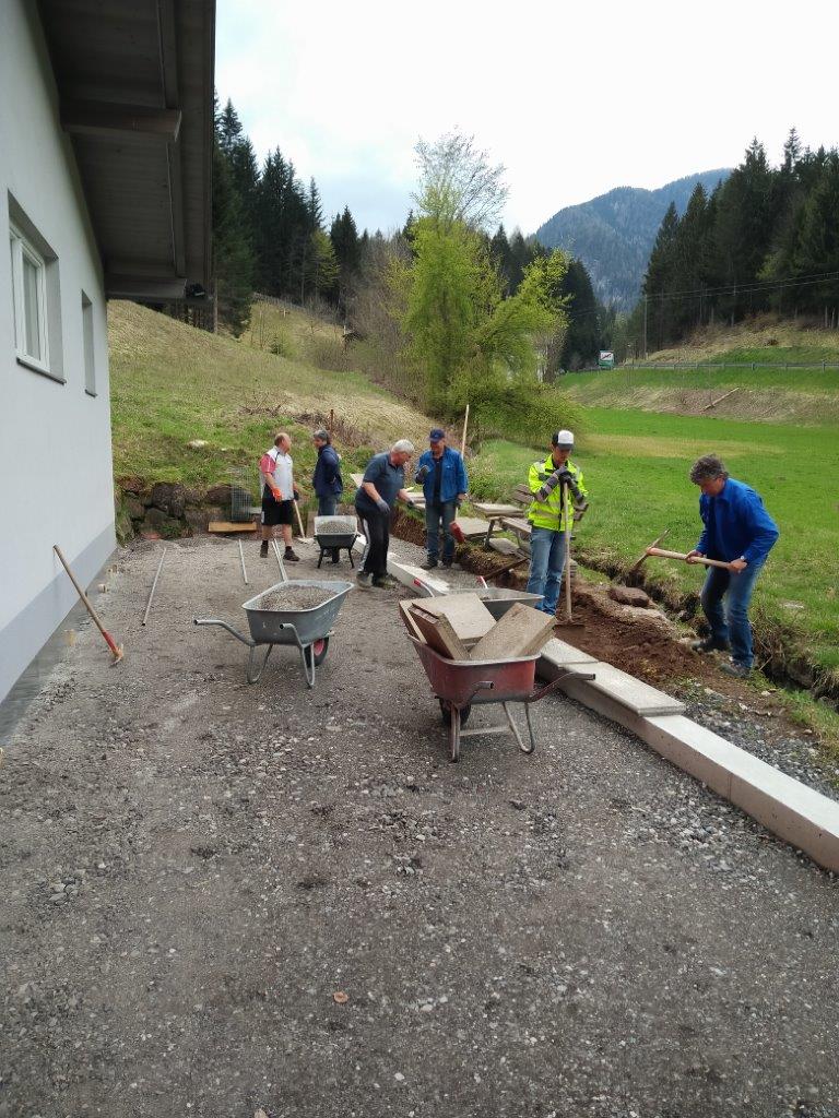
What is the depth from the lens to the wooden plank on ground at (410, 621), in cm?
486.7
